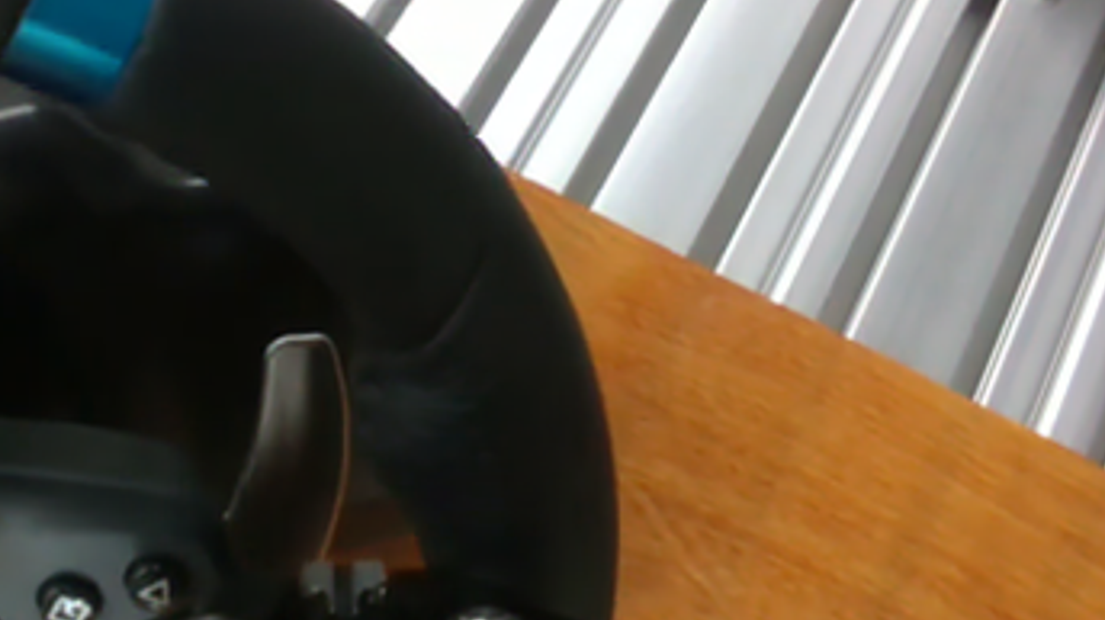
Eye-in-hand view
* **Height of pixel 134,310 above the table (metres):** 0.116
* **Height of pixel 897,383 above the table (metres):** 0.000
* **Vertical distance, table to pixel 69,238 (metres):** 0.132
